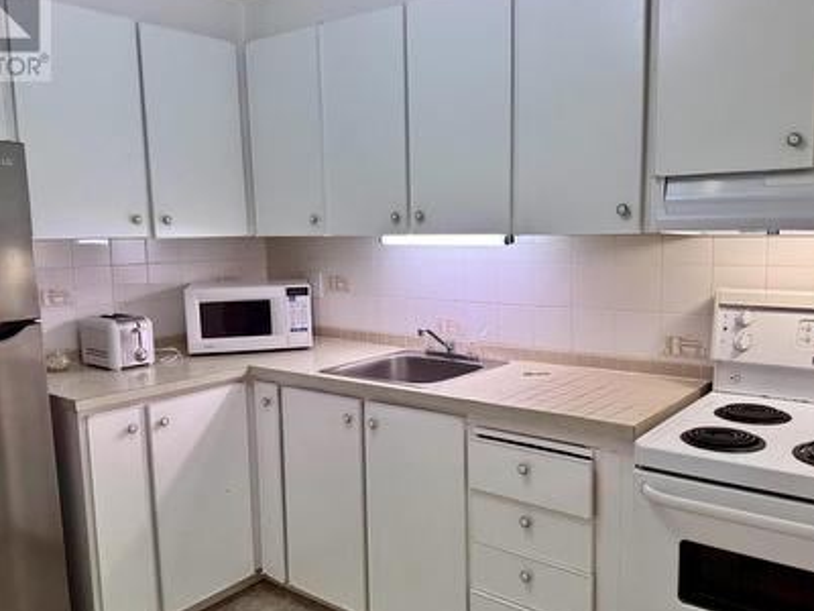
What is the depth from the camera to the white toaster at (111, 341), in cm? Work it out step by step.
Edges: (78, 341), (154, 341)
True size parallel to the image plane ~ 28.3 cm
Size in pixels = 154 - 78 = 76 px
Focal length ~ 710 px
Distance from the camera = focal length * true size / size in pixels = 710 * 28.3 / 76 = 264.4 cm
